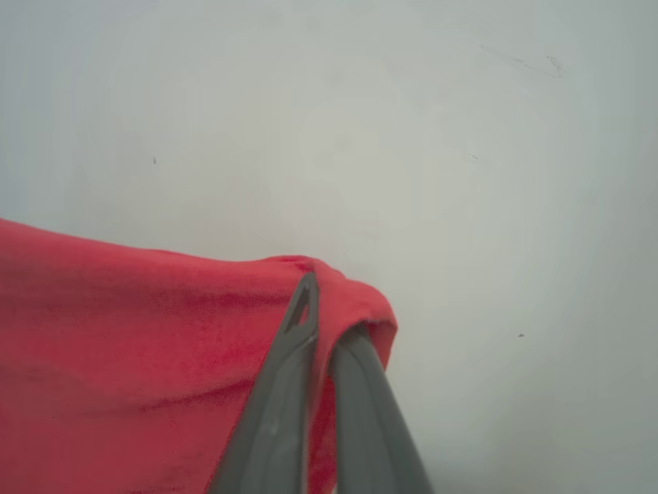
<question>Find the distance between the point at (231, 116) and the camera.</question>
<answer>473 mm.</answer>
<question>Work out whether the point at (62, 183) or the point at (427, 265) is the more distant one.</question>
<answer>The point at (62, 183).</answer>
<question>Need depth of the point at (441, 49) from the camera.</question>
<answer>453 mm.</answer>
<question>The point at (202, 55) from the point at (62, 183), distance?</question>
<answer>314 mm.</answer>
